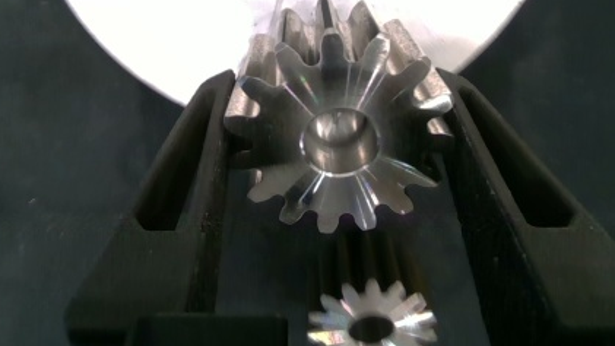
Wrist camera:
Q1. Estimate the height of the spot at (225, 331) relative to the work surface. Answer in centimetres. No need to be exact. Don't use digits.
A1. Ten centimetres.

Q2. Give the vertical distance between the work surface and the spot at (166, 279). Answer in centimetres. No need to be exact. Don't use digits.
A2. Nine centimetres.

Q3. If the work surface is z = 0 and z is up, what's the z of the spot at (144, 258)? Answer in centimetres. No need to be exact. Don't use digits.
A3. Eight centimetres.

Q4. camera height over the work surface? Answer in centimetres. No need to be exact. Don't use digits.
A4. Fourteen centimetres.

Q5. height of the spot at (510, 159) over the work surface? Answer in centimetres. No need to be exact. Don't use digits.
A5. Six centimetres.

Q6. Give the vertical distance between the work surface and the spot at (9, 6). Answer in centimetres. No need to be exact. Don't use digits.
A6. Zero centimetres.

